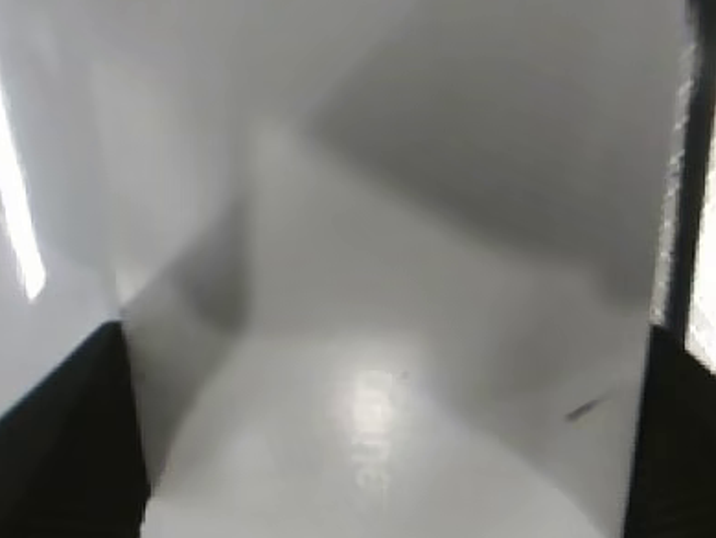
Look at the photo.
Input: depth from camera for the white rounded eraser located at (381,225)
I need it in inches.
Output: ~3.9 inches.
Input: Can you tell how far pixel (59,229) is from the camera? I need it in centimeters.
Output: ~14.4 centimeters.
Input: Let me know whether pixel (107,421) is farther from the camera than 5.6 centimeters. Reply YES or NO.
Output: YES.
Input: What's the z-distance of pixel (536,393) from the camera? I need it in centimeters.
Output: ~10.5 centimeters.
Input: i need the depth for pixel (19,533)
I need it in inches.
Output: ~3.1 inches.
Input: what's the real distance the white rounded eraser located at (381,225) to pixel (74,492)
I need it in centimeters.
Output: ~4.1 centimeters.
